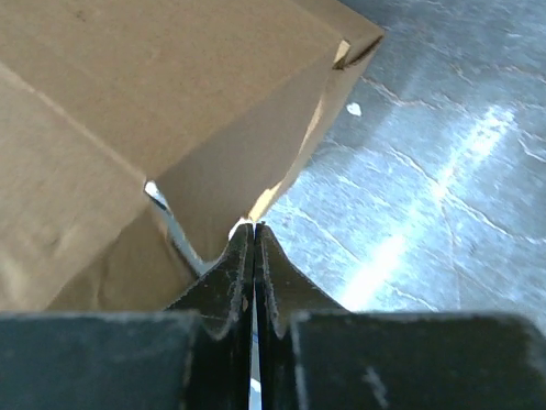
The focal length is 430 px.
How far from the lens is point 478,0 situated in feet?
0.522

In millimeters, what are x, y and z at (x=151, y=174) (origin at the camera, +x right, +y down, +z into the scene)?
(-24, -6, 85)

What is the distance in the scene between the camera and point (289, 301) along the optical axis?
0.277 feet

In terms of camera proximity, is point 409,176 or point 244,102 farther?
point 409,176

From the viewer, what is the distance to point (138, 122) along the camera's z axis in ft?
0.301

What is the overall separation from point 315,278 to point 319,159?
3.43 inches

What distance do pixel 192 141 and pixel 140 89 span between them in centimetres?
1.9

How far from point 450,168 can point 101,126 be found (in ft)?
0.530

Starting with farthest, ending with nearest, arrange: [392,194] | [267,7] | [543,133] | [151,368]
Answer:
[392,194], [543,133], [267,7], [151,368]

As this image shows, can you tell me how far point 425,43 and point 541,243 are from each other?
0.104 m

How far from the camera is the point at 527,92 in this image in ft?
0.550

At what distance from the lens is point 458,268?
0.225 metres

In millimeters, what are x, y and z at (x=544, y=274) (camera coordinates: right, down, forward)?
(126, 32, 204)

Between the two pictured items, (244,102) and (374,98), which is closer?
(244,102)

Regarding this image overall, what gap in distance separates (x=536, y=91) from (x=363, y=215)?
102mm

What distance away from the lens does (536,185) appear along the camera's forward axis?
0.606 ft

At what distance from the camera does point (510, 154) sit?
18.3 centimetres

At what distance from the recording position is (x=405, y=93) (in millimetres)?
191

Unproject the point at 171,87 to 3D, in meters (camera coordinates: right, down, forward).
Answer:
(-0.024, -0.028, 0.100)

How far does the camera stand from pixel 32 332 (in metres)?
0.033

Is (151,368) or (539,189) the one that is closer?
(151,368)

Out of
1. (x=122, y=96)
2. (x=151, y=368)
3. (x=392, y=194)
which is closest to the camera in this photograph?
(x=151, y=368)
